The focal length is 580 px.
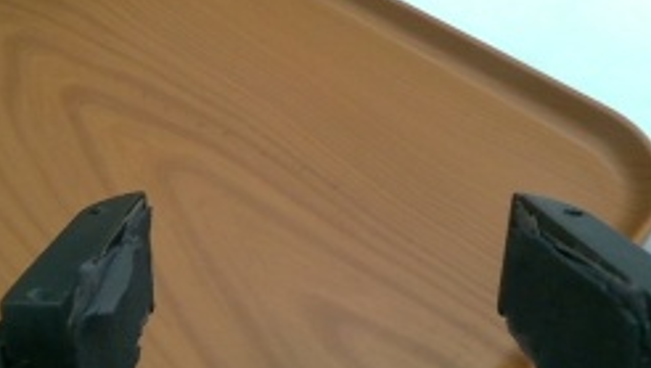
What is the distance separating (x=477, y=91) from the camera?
232mm

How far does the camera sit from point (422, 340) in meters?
0.170

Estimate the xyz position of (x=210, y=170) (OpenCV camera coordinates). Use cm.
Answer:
(-4.2, -0.5, 20.8)

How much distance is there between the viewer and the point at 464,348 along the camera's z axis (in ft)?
0.553

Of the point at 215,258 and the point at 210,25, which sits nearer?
the point at 215,258

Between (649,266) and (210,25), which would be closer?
(649,266)

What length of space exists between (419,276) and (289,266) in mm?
41

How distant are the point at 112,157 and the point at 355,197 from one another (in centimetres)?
9.3

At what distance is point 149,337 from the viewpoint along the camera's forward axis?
0.559ft

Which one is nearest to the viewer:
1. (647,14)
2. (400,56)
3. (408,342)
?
(408,342)

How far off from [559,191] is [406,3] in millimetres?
104

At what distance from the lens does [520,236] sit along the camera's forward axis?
3.77 inches

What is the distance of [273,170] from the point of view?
0.683 feet

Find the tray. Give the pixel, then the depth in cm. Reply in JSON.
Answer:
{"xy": [120, 83], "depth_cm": 23.8}

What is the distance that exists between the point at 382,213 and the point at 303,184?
30 mm

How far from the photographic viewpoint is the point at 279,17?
262 millimetres

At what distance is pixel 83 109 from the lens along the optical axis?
0.228 metres

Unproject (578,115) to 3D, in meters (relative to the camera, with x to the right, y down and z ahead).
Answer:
(0.091, -0.025, 0.216)
